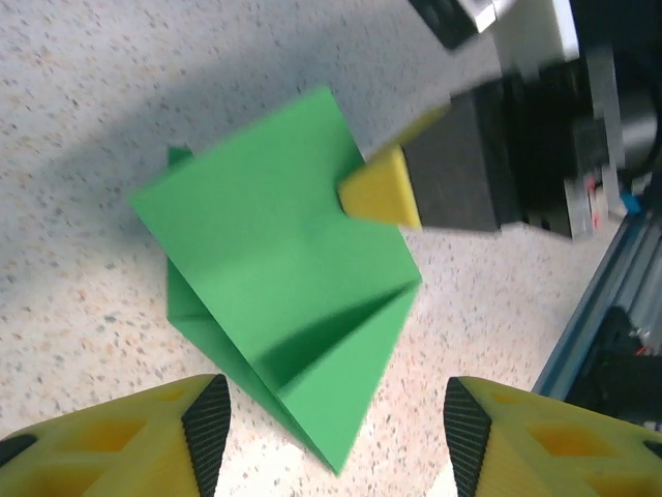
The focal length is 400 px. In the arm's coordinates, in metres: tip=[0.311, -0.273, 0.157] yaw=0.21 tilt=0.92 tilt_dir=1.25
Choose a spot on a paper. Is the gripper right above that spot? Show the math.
Paper: at (280, 260)
Going straight down, the gripper lands at: (186, 377)
Error right in the picture ≈ 0.020 m
Error up in the picture ≈ 0.052 m
Picture right, in the arm's axes = (cos(yaw), sin(yaw)) = (cos(0.21), sin(0.21)) = (0.978, 0.208)
Picture up, in the arm's axes = (-sin(yaw), cos(yaw)) = (-0.208, 0.978)
Move = error right · picture right + error up · picture up = 0.020 · (0.978, 0.208) + 0.052 · (-0.208, 0.978) = (0.009, 0.055) m
Goal = tip + move = (0.311, -0.273) + (0.009, 0.055) = (0.320, -0.218) m
Length of the move = √(0.009² + 0.055²) = 0.056 m
Lined up (within 0.02 m)? 0.056 ≥ 0.02, so no
